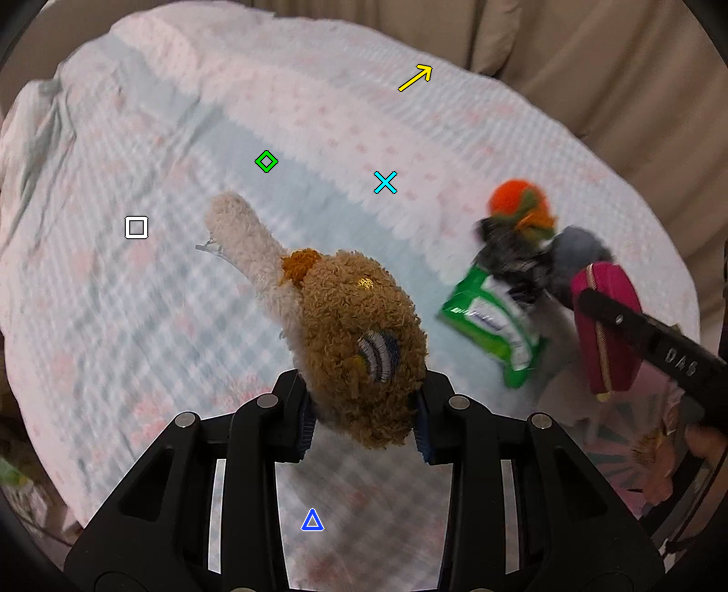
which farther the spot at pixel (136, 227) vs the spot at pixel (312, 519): The spot at pixel (136, 227)
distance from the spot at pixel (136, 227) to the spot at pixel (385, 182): 28.5cm
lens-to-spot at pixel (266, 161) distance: 28.8cm
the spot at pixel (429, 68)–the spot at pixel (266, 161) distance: 46.0cm
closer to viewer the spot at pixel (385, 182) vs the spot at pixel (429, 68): The spot at pixel (385, 182)
